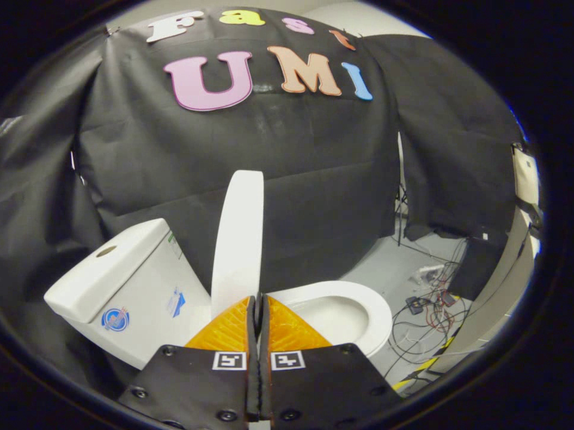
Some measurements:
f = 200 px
The estimated depth of point 427,233 from the camera is 1.39 m.
Comparing how far point 405,240 and point 362,103 are from the camera, the farther is point 405,240.
The distance from point 177,340 to point 411,229 is 1.74 m.
The depth of point 411,229 is 1.43 m.
Looking through the camera, point 424,231 is about 1.38 m away.
